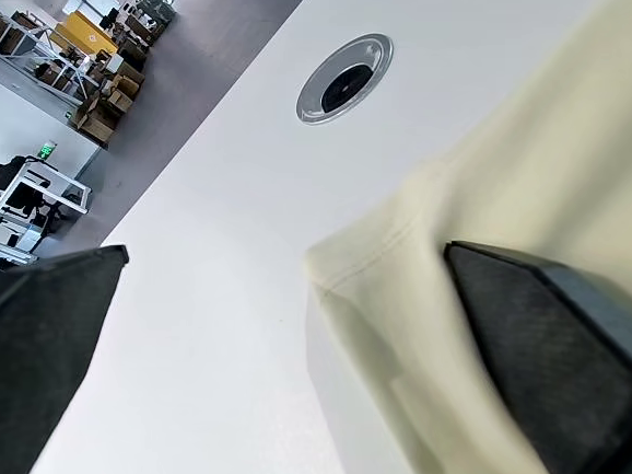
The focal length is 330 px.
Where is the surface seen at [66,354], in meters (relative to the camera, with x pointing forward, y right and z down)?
(0.068, -0.053, 0.025)

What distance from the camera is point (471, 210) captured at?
100mm

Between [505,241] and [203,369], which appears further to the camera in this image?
[203,369]

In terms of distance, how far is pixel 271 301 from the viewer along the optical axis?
152 millimetres

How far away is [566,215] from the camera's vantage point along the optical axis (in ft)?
0.278

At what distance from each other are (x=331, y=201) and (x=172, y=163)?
0.305 meters

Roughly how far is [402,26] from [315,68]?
74mm

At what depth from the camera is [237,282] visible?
0.588ft

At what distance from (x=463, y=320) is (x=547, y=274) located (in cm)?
2.7

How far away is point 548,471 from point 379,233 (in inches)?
2.97

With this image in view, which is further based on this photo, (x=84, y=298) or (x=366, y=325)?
(x=366, y=325)

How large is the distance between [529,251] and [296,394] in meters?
0.086

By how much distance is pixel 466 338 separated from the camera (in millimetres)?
83

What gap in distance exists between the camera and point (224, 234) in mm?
217

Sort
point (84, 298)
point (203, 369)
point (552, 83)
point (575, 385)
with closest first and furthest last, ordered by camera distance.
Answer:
point (575, 385) < point (84, 298) < point (552, 83) < point (203, 369)

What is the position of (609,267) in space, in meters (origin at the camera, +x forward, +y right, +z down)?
(0.075, 0.066, 0.007)

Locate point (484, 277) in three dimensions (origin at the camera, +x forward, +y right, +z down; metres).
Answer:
(0.074, 0.037, 0.009)

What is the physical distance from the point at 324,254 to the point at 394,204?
0.035m

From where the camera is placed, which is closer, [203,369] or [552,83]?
[552,83]

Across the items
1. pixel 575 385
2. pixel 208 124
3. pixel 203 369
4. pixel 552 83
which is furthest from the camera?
pixel 208 124

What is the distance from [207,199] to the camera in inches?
10.61

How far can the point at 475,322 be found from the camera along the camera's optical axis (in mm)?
79

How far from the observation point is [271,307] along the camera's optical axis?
15.0cm
